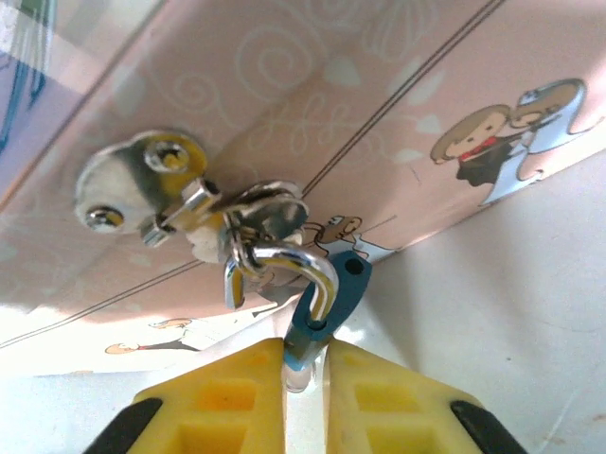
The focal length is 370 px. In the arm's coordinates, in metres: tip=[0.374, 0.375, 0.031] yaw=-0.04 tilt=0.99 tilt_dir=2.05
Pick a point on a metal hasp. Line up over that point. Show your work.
Metal hasp: at (161, 180)
Spot straight below the gripper: (306, 359)
Error right in the image: about 0.015 m (as if seen from straight overhead; perspective puts the point's pixel left of the landing spot)
Error up in the image: about 0.024 m
Image right, in the arm's axes = (cos(yaw), sin(yaw)) = (cos(-0.04), sin(-0.04)) = (0.999, -0.040)
Image up, in the arm's axes = (-sin(yaw), cos(yaw)) = (0.040, 0.999)
Move = error right * image right + error up * image up = 0.015 * (0.999, -0.040) + 0.024 * (0.040, 0.999) = (0.016, 0.023) m
Target = tip + move = (0.374, 0.375) + (0.016, 0.023) = (0.390, 0.398) m
Distance to move = sqrt(0.016^2 + 0.023^2) = 0.028 m
Lined up before moving (within 0.02 m)? 0.028 >= 0.02, so no
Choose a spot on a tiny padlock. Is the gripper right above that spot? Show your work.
Tiny padlock: at (327, 298)
Spot straight below the gripper: (306, 359)
Error right in the image: about 0.019 m
Error up in the image: about 0.012 m
Image right, in the arm's axes = (cos(yaw), sin(yaw)) = (cos(-0.04), sin(-0.04)) = (0.999, -0.040)
Image up, in the arm's axes = (-sin(yaw), cos(yaw)) = (0.040, 0.999)
Move = error right * image right + error up * image up = 0.019 * (0.999, -0.040) + 0.012 * (0.040, 0.999) = (0.019, 0.011) m
Target = tip + move = (0.374, 0.375) + (0.019, 0.011) = (0.393, 0.386) m
Distance to move = sqrt(0.019^2 + 0.011^2) = 0.022 m
Lined up (within 0.02 m)? 0.022 >= 0.02, so no
